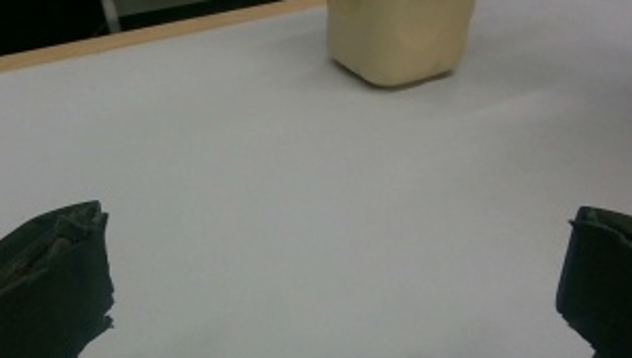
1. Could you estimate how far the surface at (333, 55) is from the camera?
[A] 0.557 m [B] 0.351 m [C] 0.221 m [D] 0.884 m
B
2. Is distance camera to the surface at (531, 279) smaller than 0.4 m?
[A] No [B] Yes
B
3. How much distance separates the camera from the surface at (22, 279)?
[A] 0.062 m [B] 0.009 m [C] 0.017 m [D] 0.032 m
A
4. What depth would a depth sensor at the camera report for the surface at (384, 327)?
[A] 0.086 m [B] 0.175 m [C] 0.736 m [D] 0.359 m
B
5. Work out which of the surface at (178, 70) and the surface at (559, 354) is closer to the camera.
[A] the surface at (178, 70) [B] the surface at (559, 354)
B
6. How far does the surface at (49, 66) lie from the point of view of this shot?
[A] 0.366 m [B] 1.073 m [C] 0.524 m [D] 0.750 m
A
